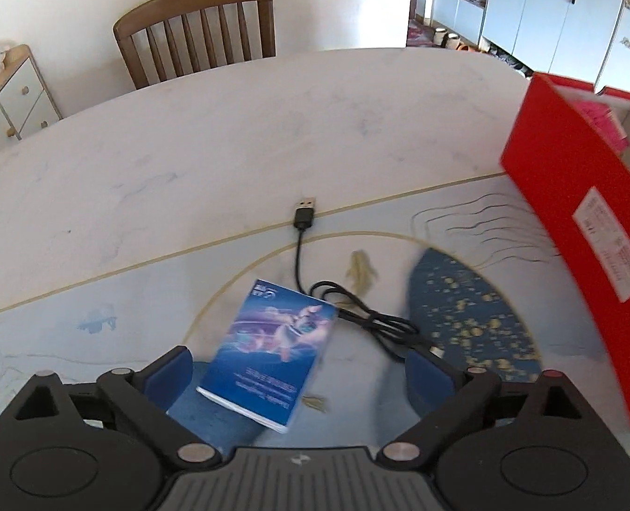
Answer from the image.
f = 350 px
Q: Can you tell if the point at (479, 14) is closer to the camera than the red cardboard box at (583, 236)? Return a boolean.
A: False
Q: camera to the wooden chair at (201, 26) distance pls
I need it in centimetres. Roughly is fine. Just the number.
A: 82
Q: Determine whether the white table at (210, 142) or the pale printed mat at (70, 329) is closer to the camera.
A: pale printed mat
Q: Check which of the point at (185, 64) and the blue picture booklet at (271, 352) is farther from the camera.
A: point at (185, 64)
